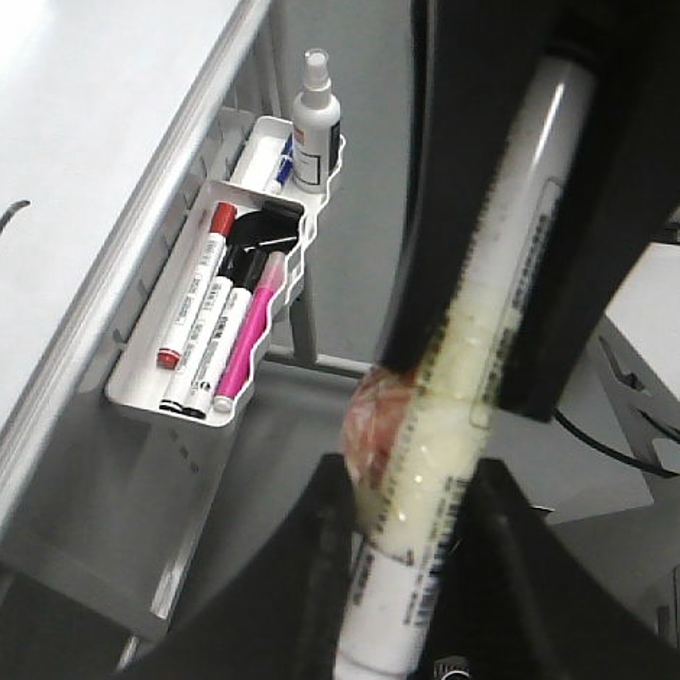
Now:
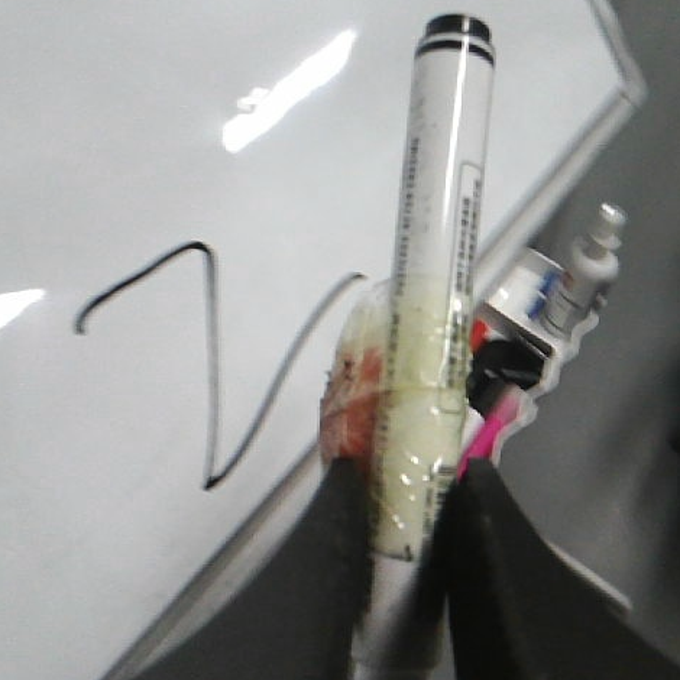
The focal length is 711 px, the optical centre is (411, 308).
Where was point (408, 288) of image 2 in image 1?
moved
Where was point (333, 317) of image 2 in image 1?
[5, 250]
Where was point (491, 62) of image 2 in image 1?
moved
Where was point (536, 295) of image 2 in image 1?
[281, 159]
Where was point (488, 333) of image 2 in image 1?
[234, 211]
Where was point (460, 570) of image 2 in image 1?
on the gripper
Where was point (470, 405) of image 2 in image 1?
[238, 285]
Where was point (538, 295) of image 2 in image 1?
[283, 158]
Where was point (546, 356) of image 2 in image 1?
[299, 215]
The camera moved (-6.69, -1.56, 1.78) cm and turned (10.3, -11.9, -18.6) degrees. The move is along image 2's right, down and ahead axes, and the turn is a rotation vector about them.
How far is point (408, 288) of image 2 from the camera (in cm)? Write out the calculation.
Match in image 1: it moved, so can't triangulate
Depth ≈ 12.5 cm
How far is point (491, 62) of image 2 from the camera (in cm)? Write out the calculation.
Match in image 1: it moved, so can't triangulate
Depth ≈ 13.0 cm
